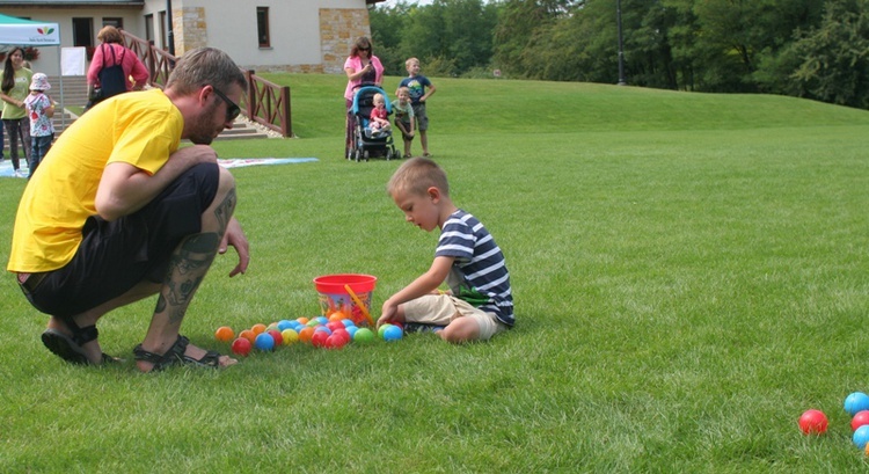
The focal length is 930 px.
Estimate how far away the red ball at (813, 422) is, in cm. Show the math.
Opposite edges: (798, 422), (828, 422)
Physical span ≈ 8.9 cm
Span in the image = 828 − 798 = 30 px
Depth = focal length × physical span ÷ span in the image = 930 × 8.9 ÷ 30 = 275.9 cm
